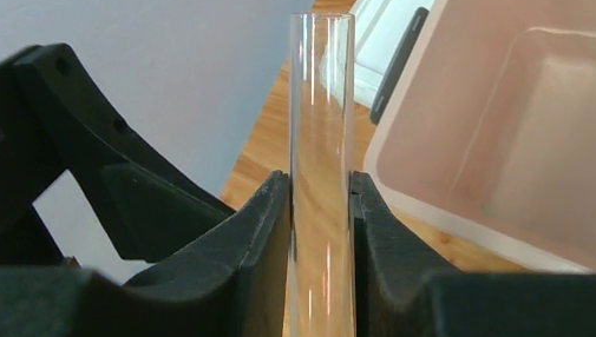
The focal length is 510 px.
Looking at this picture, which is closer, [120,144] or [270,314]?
[270,314]

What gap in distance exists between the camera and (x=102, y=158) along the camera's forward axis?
0.207 metres

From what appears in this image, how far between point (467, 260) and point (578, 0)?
0.743 feet

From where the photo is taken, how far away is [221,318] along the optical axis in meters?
0.073

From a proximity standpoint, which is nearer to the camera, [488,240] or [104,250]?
[488,240]

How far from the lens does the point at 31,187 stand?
201 millimetres

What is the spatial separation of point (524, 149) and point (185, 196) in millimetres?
335

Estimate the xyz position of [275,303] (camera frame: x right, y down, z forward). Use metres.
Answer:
(-0.005, 0.031, 0.123)

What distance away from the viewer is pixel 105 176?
0.210 meters

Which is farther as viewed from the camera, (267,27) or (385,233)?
(267,27)

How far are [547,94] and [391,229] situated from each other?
1.310 ft

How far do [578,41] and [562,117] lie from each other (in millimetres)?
66

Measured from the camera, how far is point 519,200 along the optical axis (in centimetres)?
42.3

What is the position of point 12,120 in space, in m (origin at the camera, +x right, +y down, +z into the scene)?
(-0.105, -0.018, 0.195)

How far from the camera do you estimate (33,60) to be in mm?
191

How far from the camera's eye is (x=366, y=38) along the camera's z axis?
0.602 metres

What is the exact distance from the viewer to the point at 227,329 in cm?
7.6
